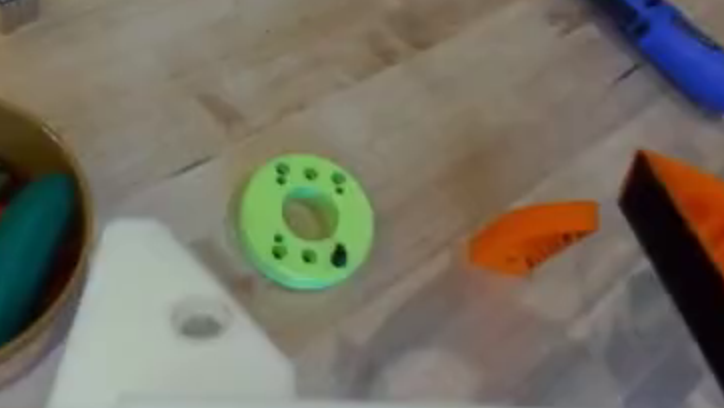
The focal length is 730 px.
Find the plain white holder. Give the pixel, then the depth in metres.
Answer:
[169, 353], 0.104 metres

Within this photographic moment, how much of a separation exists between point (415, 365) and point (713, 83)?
0.381 meters

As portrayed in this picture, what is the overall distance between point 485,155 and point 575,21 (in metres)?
0.195

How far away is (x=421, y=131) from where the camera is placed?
54.8 centimetres

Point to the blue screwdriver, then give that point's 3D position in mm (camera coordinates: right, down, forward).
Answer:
[653, 23], at (251, -158, 650)

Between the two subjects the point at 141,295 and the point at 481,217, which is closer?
the point at 141,295

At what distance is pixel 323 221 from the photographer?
0.476m

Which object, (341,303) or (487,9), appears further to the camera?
(487,9)

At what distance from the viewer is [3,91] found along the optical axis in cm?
43.7

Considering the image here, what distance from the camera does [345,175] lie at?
48.2 cm

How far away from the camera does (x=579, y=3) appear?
0.682m

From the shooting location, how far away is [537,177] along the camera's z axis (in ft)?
1.874

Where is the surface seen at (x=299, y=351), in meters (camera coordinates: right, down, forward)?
(-0.038, 0.087, 0.438)

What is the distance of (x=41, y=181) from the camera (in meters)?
0.327

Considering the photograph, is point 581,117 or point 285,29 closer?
point 285,29

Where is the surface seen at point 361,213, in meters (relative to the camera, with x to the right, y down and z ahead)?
(-0.001, 0.005, 0.474)

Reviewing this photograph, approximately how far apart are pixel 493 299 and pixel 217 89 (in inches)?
9.32

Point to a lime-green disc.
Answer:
(307, 219)

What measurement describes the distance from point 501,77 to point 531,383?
24.6 cm

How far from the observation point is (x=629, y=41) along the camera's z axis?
26.84 inches
